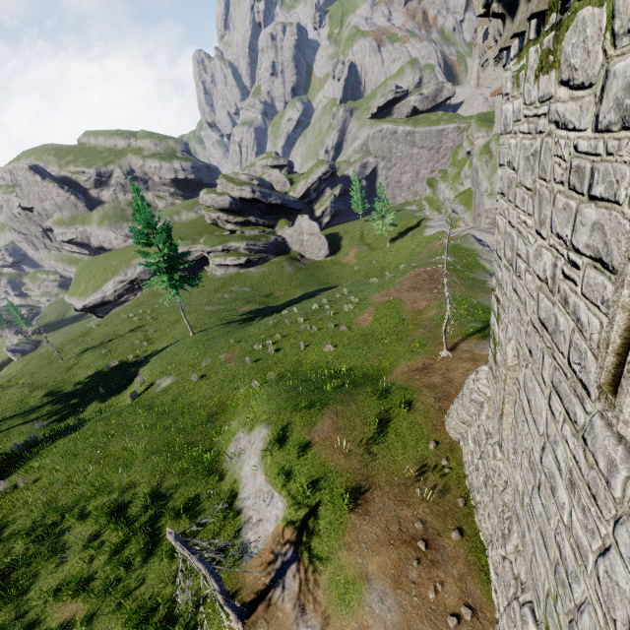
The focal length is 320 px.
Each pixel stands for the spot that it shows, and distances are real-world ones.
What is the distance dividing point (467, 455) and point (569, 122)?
10.6 m

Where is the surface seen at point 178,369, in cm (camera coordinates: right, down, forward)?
(-1123, 450, 2595)

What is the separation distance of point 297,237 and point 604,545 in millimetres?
60704

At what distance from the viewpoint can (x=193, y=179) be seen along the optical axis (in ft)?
239

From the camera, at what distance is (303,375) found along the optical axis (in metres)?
20.2

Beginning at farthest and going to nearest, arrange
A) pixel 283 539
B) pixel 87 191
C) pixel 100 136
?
pixel 100 136, pixel 87 191, pixel 283 539

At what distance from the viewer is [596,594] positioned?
11.9 ft

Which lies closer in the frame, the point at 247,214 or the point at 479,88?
the point at 247,214

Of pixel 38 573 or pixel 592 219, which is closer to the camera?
pixel 592 219

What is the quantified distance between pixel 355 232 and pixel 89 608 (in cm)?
6178

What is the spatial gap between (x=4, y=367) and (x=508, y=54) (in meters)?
88.5

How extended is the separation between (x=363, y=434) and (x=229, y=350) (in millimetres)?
16667

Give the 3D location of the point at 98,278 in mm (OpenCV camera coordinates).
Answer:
(-38627, -6599, 56312)

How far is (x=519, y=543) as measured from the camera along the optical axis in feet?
23.0

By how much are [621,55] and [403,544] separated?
11343 millimetres

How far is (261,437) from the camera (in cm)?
1434

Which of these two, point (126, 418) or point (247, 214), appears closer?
point (126, 418)

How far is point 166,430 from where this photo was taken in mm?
18891

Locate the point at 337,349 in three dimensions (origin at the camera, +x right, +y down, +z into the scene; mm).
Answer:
(1567, 2472, 22281)

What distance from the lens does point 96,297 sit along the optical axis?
54.9 meters

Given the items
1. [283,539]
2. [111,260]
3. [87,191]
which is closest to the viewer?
[283,539]

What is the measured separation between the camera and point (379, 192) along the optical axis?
51500 millimetres

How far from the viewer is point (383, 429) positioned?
1320 cm
